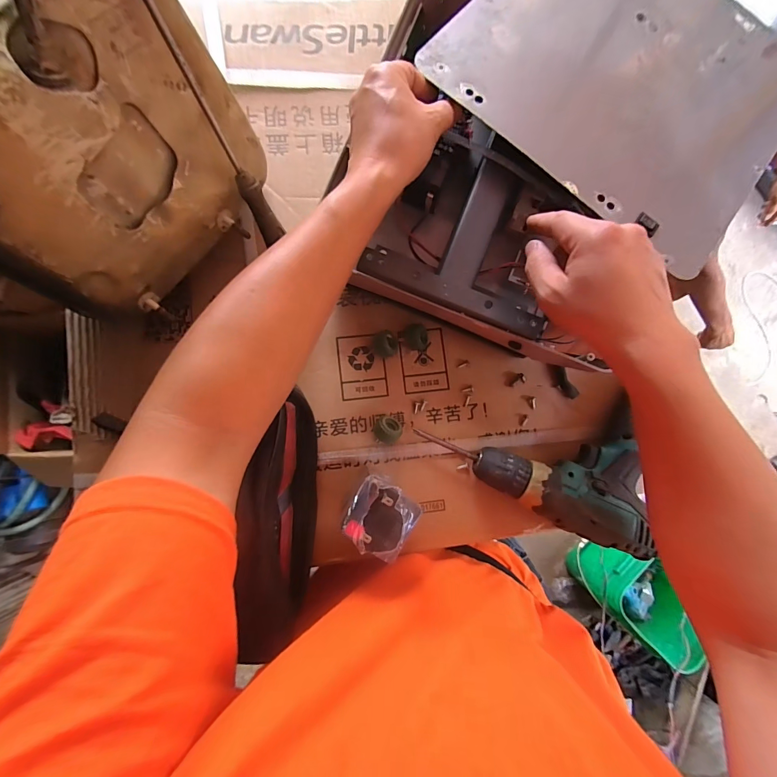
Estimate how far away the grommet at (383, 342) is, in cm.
38.1
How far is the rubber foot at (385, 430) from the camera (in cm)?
37.0
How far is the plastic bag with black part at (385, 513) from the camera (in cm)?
26.8
